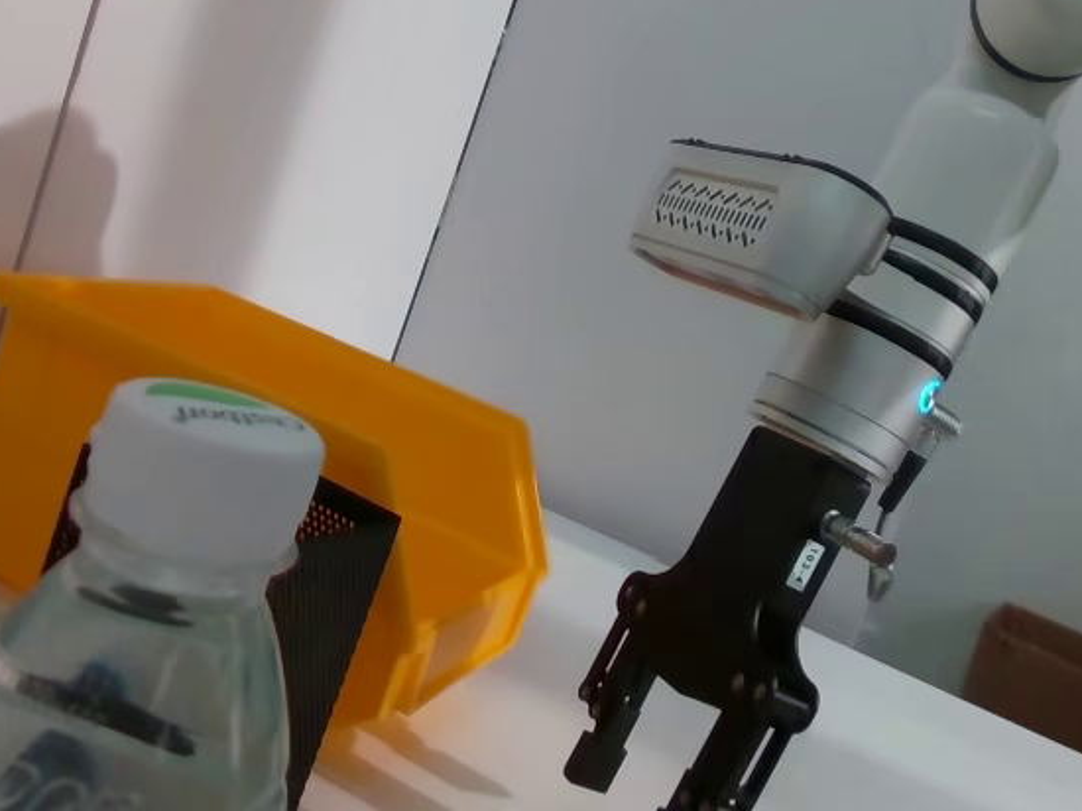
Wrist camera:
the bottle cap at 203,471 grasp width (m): 0.032
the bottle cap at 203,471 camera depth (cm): 16.4
